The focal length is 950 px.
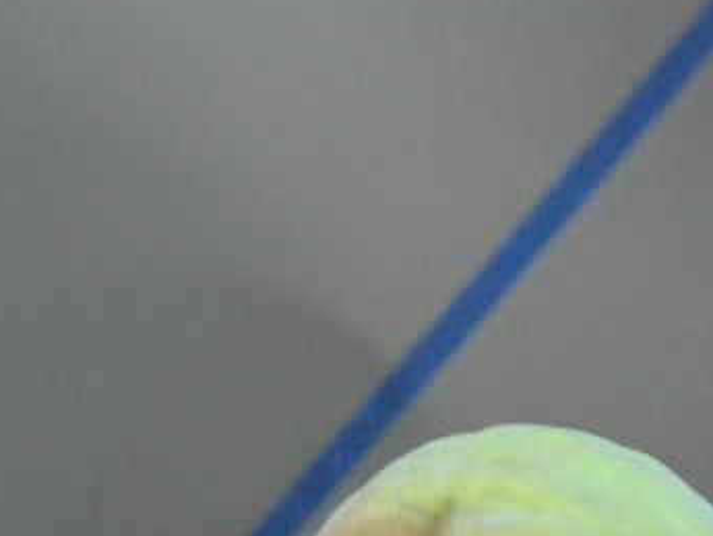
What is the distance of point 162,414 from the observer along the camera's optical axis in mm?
280

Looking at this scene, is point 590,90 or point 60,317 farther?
point 60,317

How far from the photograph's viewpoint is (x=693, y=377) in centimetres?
25.9

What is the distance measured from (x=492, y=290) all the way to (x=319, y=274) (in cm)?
4.9

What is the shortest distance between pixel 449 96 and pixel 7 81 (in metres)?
0.128

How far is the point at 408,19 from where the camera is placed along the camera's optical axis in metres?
0.266

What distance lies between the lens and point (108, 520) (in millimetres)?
283

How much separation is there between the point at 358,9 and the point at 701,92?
99 mm

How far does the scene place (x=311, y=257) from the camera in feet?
0.893

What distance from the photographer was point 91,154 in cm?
28.0

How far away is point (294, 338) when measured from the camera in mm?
274

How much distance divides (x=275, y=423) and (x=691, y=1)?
0.166 metres

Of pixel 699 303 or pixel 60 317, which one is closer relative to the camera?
pixel 699 303

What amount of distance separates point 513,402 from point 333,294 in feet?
0.193

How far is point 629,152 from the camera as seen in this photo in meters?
0.259

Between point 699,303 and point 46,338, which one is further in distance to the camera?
point 46,338

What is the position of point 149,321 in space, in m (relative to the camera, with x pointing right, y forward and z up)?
(-0.058, 0.280, -0.015)

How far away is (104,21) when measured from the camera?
10.97 inches

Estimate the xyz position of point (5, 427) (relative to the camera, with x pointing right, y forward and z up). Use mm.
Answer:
(-100, 287, -45)

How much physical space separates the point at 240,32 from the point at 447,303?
0.318ft

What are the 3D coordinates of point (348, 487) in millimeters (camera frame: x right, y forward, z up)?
(-2, 273, -61)
